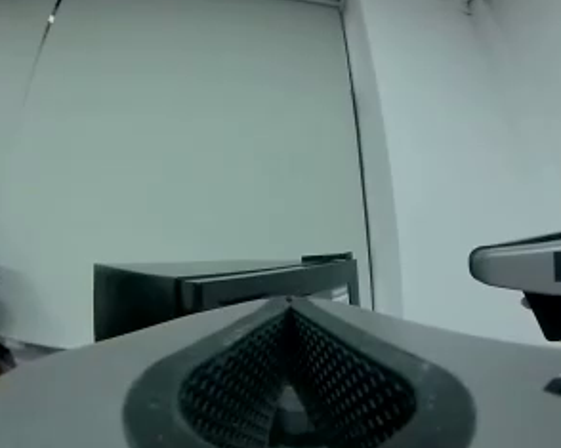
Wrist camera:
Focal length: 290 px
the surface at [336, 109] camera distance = 143.3 centimeters
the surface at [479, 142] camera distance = 137.3 centimeters
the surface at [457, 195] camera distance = 130.4 centimeters
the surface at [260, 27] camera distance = 135.9 centimeters
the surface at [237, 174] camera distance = 130.0 centimeters
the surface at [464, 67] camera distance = 140.7 centimeters
